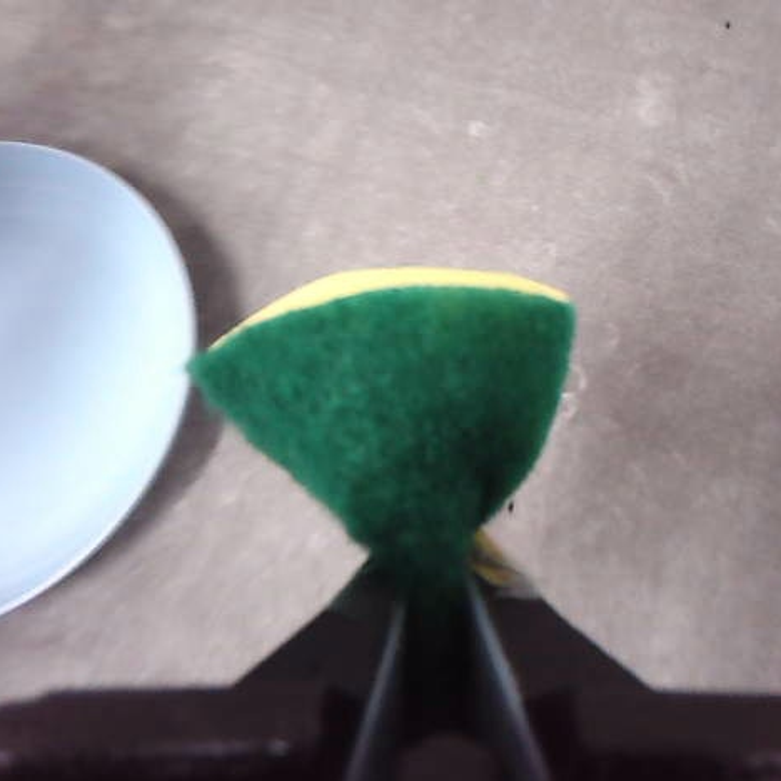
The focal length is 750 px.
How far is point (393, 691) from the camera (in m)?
0.081
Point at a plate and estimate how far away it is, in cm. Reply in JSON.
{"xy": [45, 317], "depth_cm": 31.6}
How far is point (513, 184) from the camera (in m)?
0.323
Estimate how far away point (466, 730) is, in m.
0.096
